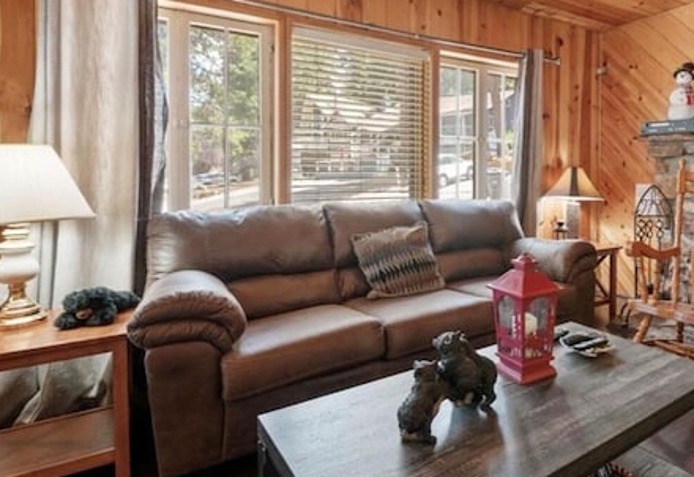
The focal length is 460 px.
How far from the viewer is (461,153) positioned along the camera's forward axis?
11.0 feet

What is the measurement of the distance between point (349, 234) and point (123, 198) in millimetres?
1078

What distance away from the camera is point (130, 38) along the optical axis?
2237mm

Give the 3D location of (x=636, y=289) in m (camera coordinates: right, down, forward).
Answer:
(2.21, 0.39, 3.25)

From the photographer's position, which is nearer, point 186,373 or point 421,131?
point 186,373

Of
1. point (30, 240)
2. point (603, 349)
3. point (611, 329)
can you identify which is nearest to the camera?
point (603, 349)

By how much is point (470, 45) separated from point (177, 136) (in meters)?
2.07

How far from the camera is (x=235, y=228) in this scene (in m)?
2.28

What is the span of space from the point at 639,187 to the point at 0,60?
404cm

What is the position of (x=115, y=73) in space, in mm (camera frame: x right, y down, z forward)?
(-1050, -769, 2251)

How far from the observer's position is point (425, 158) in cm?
316

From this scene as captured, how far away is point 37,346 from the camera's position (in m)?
1.64

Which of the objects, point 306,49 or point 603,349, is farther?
point 306,49

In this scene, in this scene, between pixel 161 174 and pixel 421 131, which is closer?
pixel 161 174

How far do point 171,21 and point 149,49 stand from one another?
0.30 metres

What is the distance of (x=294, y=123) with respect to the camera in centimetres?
274

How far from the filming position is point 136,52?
2241 mm

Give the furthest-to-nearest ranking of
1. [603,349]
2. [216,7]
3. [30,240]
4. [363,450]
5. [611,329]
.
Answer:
[611,329] → [216,7] → [30,240] → [603,349] → [363,450]

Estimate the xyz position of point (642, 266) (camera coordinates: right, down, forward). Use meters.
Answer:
(1.50, 0.14, 2.16)

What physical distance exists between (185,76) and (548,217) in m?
2.73

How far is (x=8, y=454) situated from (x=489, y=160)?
123 inches

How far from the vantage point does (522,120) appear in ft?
10.8

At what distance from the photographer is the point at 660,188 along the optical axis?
311cm
